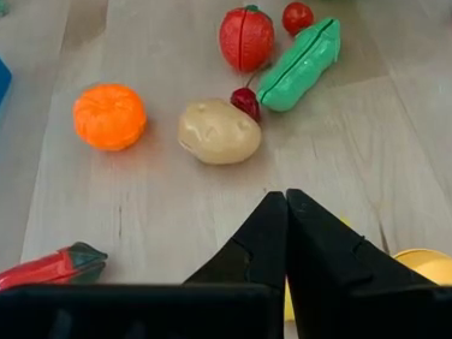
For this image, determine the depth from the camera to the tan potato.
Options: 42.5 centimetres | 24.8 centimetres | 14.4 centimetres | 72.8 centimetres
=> 24.8 centimetres
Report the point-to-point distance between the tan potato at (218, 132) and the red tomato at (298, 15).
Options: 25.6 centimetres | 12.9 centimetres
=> 12.9 centimetres
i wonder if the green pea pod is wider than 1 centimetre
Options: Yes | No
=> Yes
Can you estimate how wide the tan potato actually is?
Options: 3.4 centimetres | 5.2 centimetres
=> 5.2 centimetres
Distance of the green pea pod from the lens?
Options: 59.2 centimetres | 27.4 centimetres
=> 27.4 centimetres
